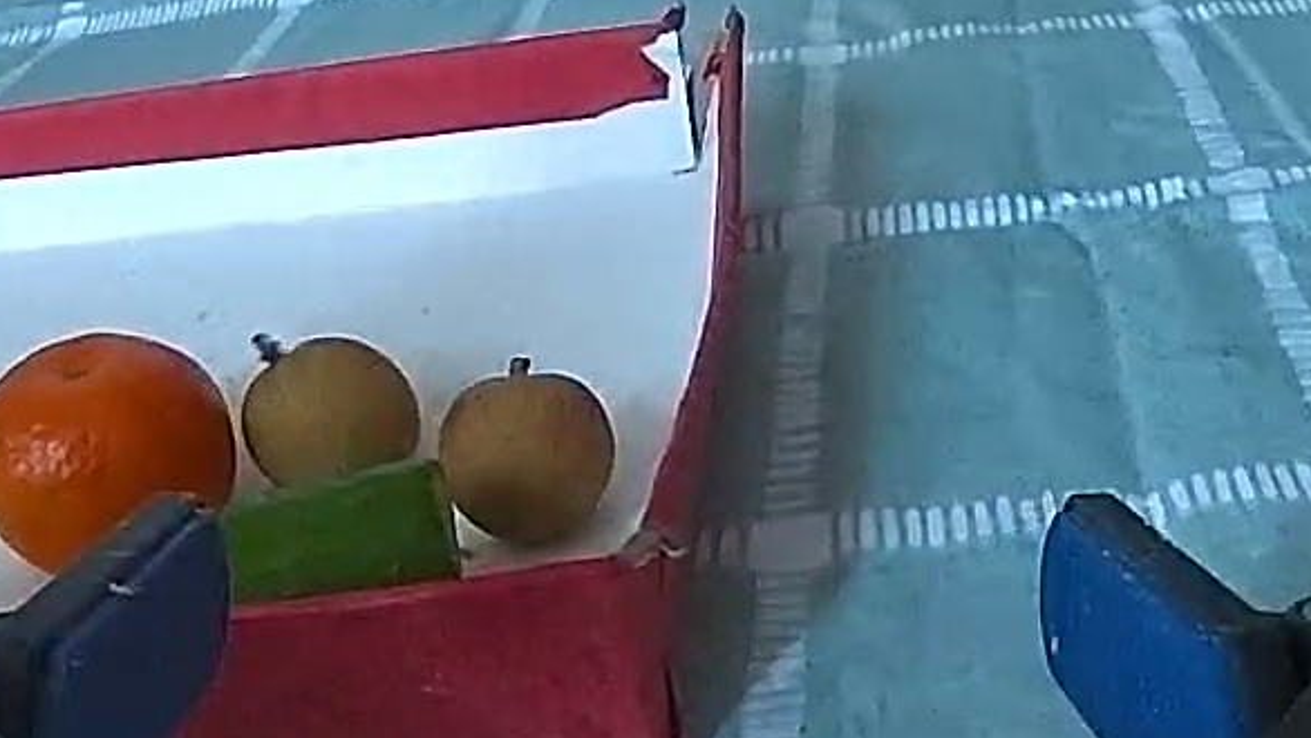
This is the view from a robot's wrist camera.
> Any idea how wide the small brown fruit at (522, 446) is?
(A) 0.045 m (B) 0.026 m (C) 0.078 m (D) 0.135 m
(B)
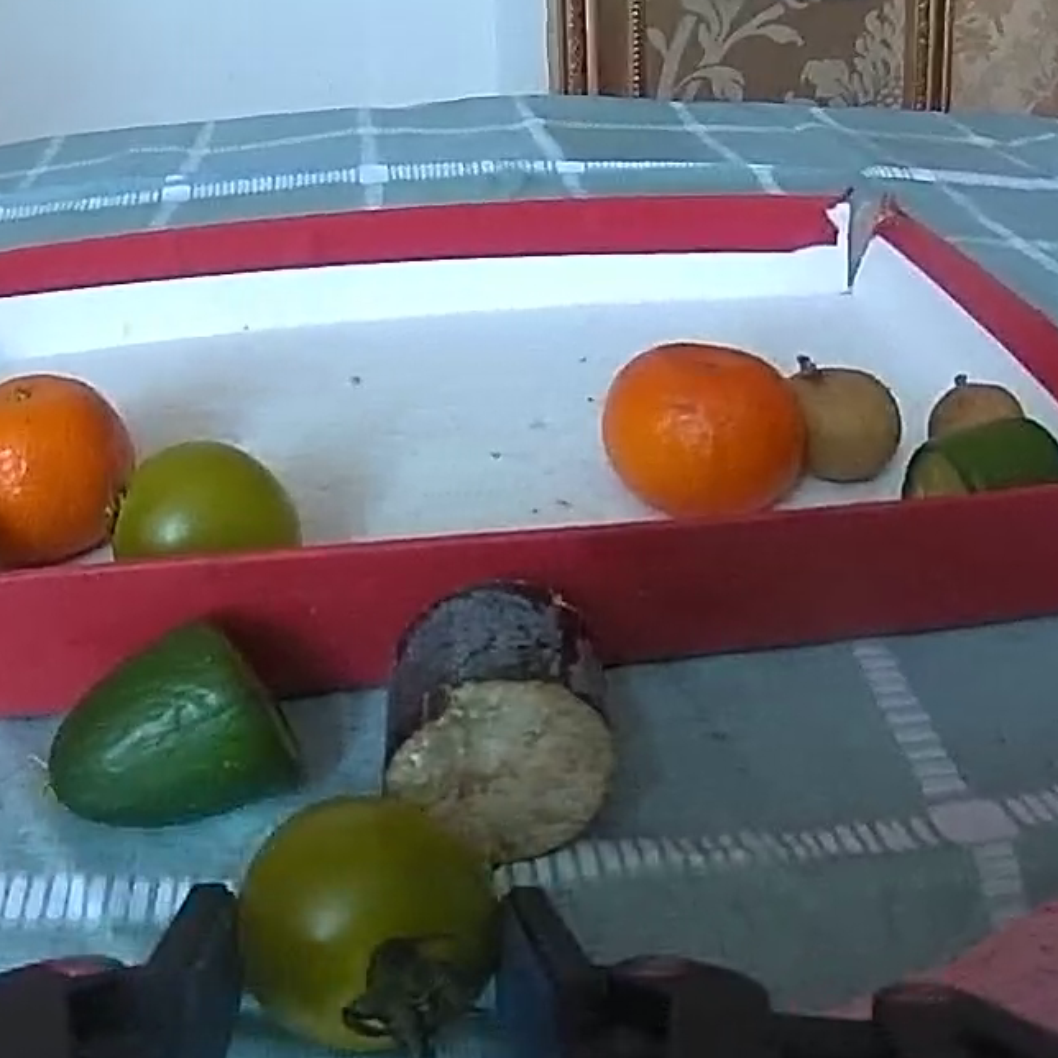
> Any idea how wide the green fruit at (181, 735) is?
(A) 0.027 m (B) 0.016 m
(A)
